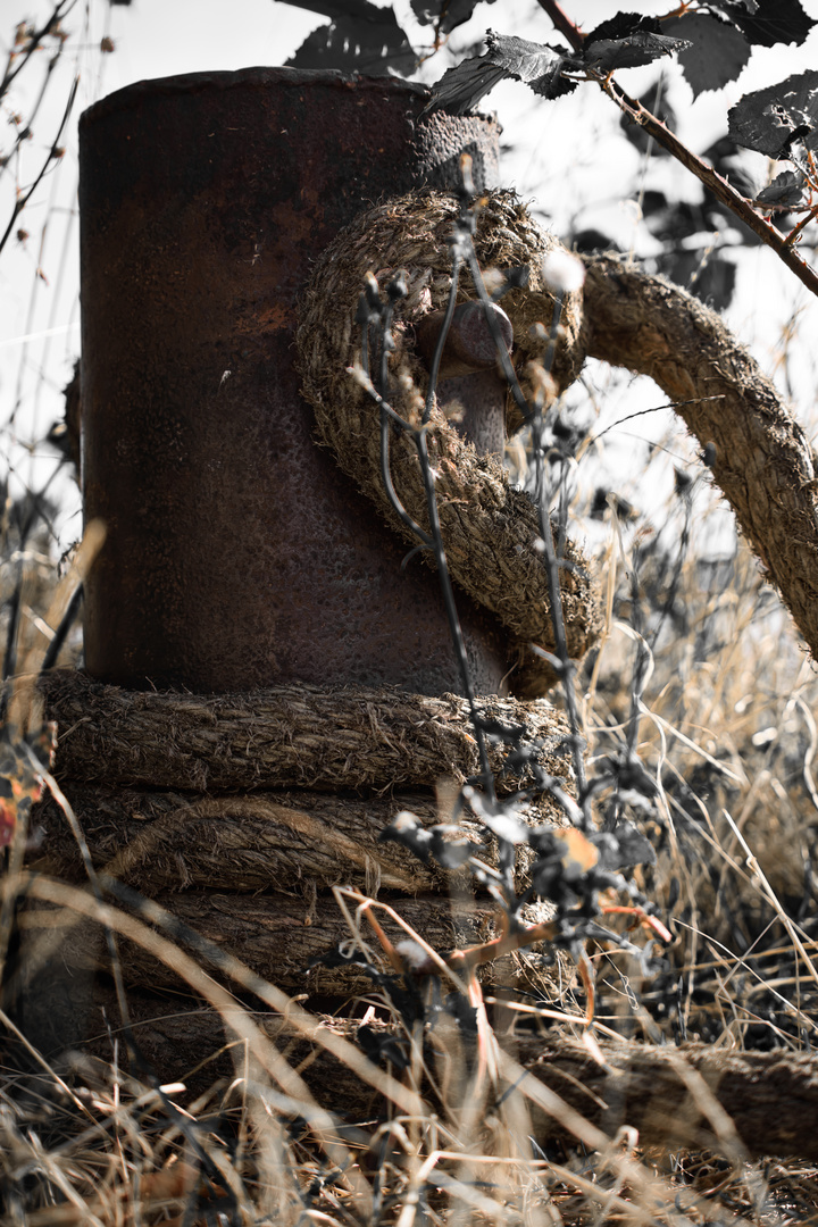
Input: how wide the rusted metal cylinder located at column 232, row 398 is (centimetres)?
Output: My estimate is 21.1 centimetres.
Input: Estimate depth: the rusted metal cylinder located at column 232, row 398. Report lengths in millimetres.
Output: That's 652 millimetres.
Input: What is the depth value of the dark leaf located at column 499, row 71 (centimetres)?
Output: Roughly 62.3 centimetres.
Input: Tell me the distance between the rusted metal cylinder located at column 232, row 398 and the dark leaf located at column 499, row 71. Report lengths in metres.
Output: approx 0.186 metres
